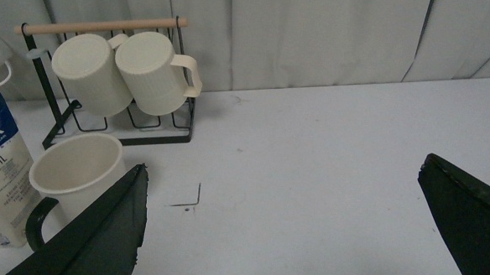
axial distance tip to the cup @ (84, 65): 30.2 cm.
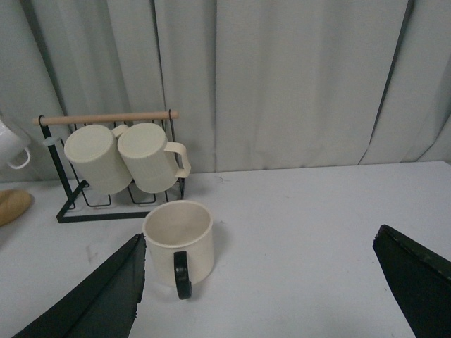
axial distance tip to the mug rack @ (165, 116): 39.3 cm.
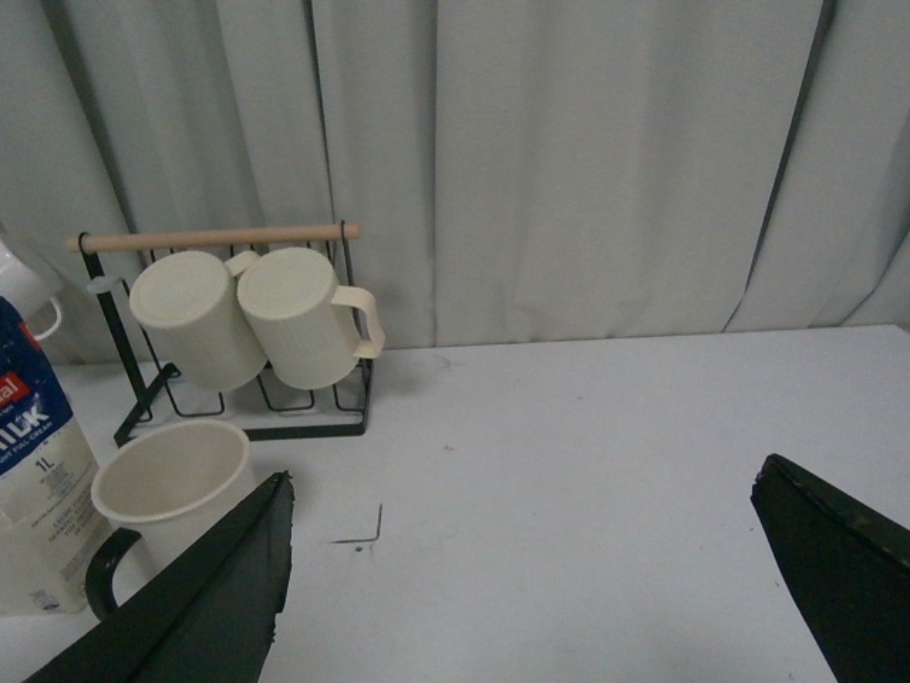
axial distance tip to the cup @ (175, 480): 23.0 cm.
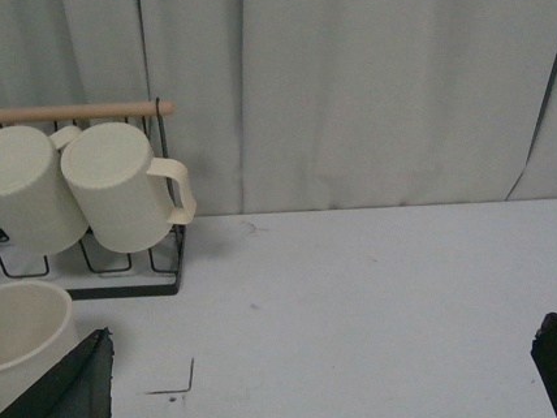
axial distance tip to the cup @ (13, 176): 30.1 cm.
